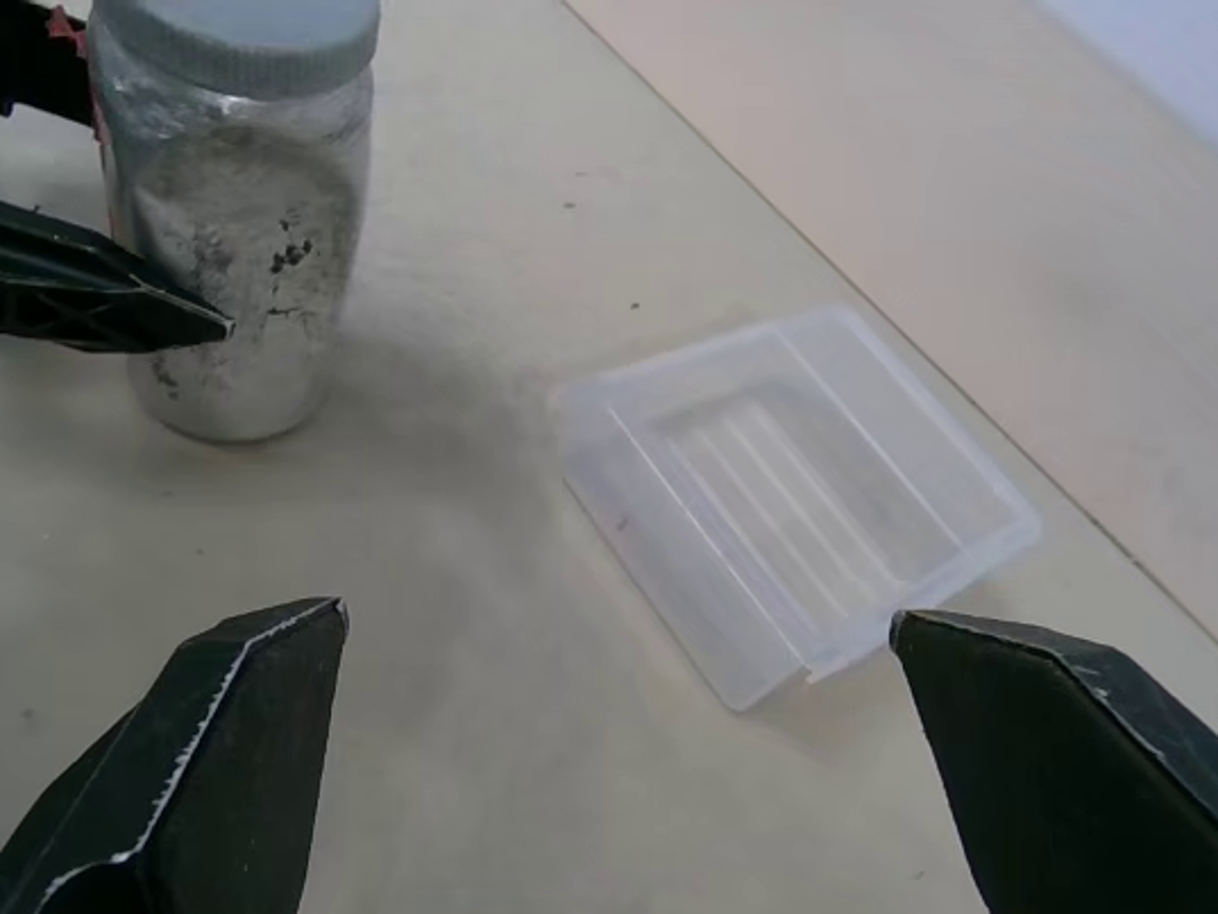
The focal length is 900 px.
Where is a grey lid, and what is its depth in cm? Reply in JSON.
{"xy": [237, 46], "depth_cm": 15.2}
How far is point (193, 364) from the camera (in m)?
0.202
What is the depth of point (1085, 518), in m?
0.305
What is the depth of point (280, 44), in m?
0.155
